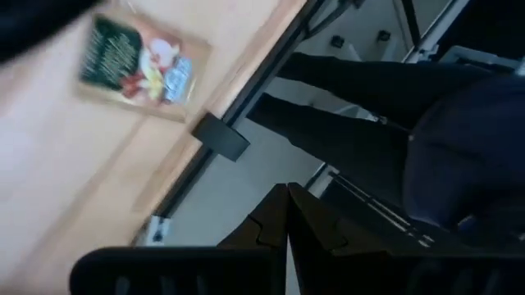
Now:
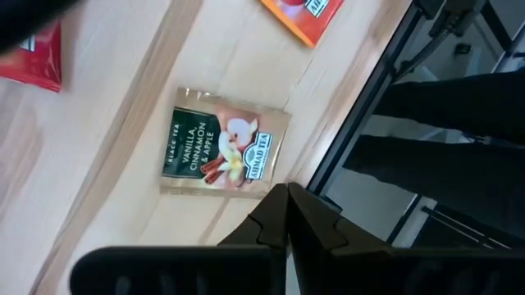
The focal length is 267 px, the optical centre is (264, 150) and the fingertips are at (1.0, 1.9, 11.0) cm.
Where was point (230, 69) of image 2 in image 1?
out of view
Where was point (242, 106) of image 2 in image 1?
[167, 28]
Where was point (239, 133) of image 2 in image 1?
[161, 55]
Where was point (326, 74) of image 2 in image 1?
[249, 16]
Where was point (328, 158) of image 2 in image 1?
[242, 96]
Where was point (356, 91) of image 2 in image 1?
[273, 40]
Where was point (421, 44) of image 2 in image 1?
[330, 10]
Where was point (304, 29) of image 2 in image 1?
out of view
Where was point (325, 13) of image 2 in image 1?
out of view
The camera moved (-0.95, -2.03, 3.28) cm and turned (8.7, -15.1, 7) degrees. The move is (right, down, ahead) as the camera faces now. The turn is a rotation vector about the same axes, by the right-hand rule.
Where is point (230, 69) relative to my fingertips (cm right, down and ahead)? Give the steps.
Same point in image 1: out of view, so can't triangulate
Depth by eye ~ 16.0 cm
Right of the camera = (x - centre x) * depth / focal length = (230 - 264) * 16.0 / 267 = -2.0 cm
Down from the camera = (y - centre y) * depth / focal length = (69 - 150) * 16.0 / 267 = -4.9 cm
From the fingertips = (right, down, depth) - fingertips = (-2.0, -4.9, 16.0) - (1.0, 1.9, 11.0) = (-3.0, -6.8, 5.0) cm
Between the fingers? no
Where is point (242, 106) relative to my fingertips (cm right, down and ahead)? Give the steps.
Same point in image 1: (167, 28)
Lens distortion: small, but the shift is too small to rely on once the turn is undone
Depth by eye ~ 17.1 cm
Right of the camera = (x - centre x) * depth / focal length = (242 - 264) * 17.1 / 267 = -1.4 cm
Down from the camera = (y - centre y) * depth / focal length = (106 - 150) * 17.1 / 267 = -2.8 cm
From the fingertips = (right, down, depth) - fingertips = (-1.4, -2.8, 17.1) - (1.0, 1.9, 11.0) = (-2.4, -4.7, 6.1) cm
Between the fingers? no
